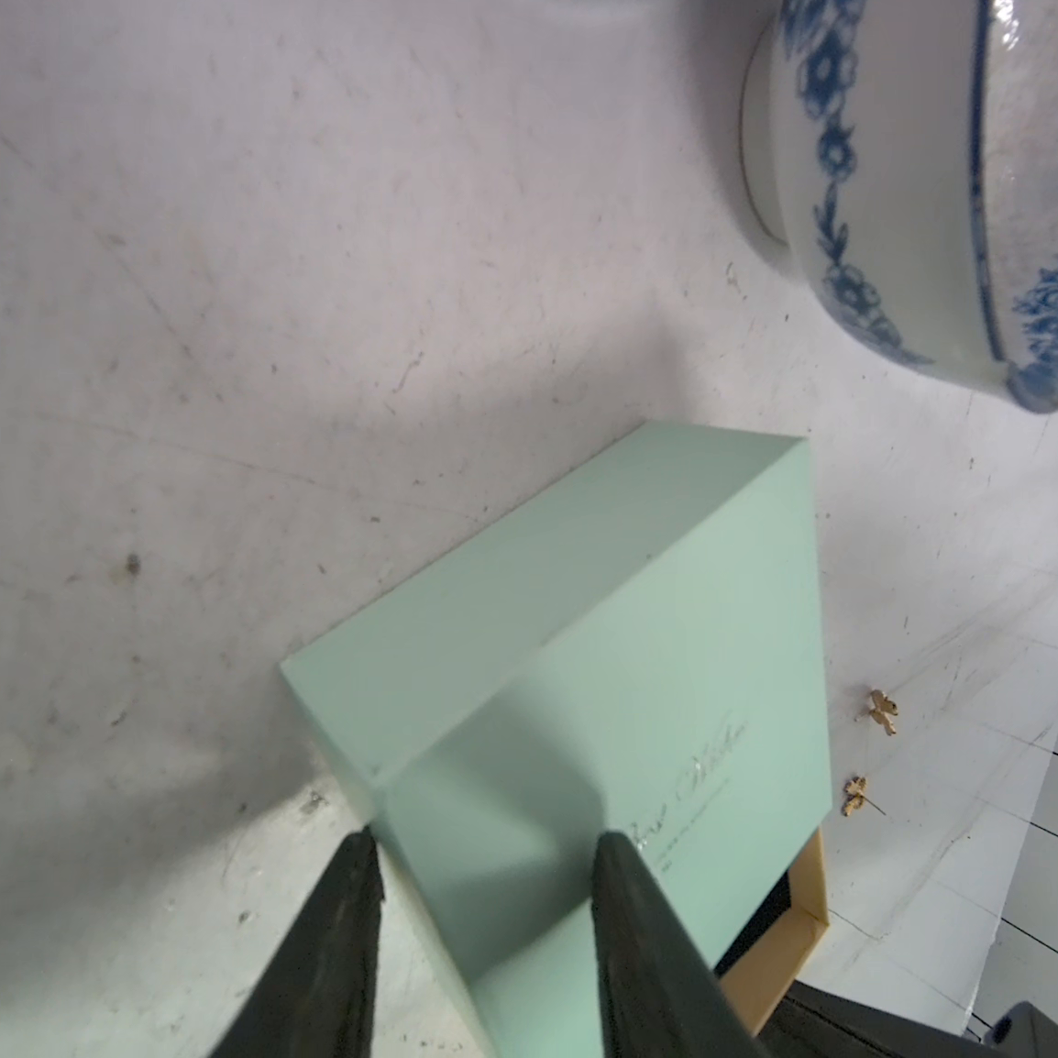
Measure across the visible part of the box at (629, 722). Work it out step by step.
Physical size ≈ 9.4 cm
Edges: (497, 520), (754, 911)
Apparent size = √((754 − 497)² + (911 − 520)²) = 468 px
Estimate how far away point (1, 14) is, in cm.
6.4
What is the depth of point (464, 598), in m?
0.097
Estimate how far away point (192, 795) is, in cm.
9.4
